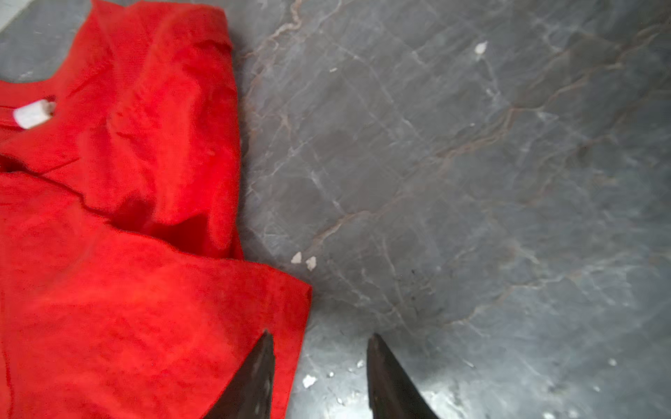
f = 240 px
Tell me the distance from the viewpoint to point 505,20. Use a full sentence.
Measured from the camera, point 505,20 is 9.0 centimeters away.

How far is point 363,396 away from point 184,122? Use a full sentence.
From point 363,396 to point 184,122 it is 13.7 centimeters.

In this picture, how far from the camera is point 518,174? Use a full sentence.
The picture puts point 518,174 at a depth of 8.9 centimeters.

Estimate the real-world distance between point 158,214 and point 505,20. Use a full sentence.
Measured point to point, point 158,214 and point 505,20 are 16.6 centimeters apart.

